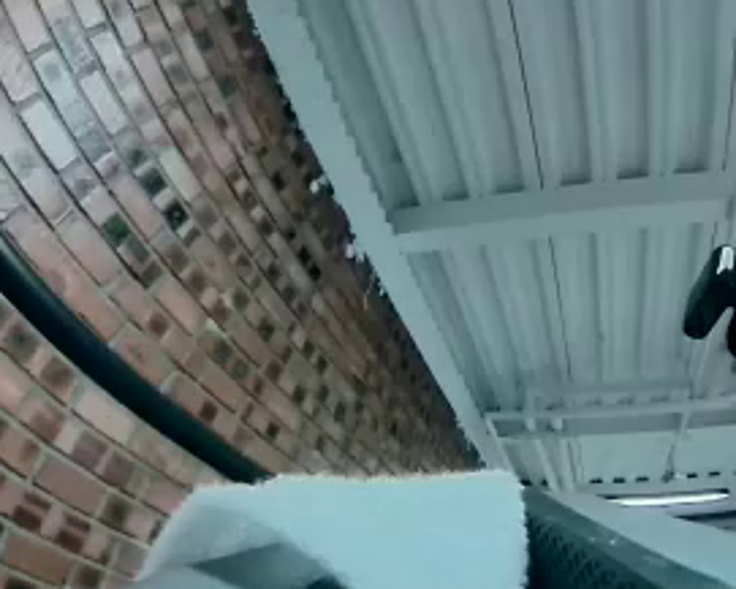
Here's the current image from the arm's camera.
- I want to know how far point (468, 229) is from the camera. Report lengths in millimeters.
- 1563 mm
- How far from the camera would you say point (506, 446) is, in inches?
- 117.0 in
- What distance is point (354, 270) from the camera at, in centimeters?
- 137.8 cm
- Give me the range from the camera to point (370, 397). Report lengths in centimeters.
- 138.7 cm
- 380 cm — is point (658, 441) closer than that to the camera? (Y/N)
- Y
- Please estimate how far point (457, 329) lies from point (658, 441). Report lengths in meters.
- 1.971 m
